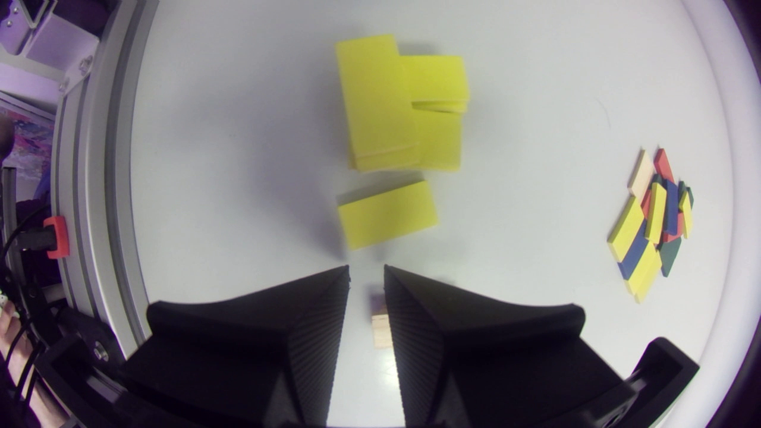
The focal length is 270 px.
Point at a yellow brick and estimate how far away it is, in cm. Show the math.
Position in the image: (395, 213)
Edges: (343, 229), (433, 202)
Size in the image = √((433 − 343)² + (229 − 202)²) = 94 px
Physical size ≈ 4.1 cm
Depth = focal length × physical size / size in the image = 270 × 4.1 / 94 = 11.8 cm
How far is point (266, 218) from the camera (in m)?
0.12
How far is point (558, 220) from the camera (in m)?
0.12
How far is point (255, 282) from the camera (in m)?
0.13
